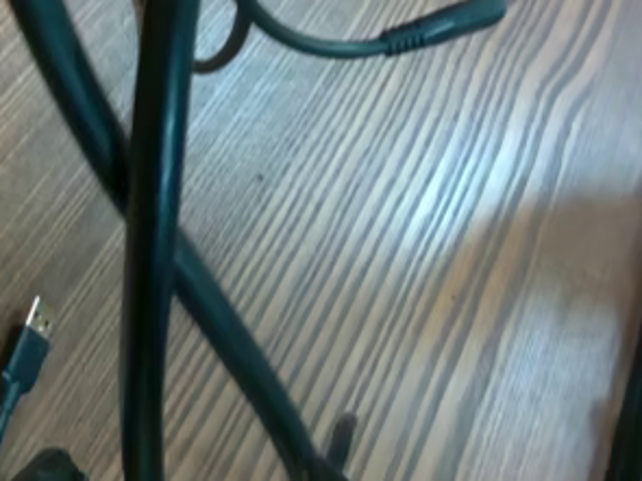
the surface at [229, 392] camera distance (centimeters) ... 27.2
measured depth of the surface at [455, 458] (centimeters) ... 32.8
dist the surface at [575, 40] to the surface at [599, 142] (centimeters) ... 6.6
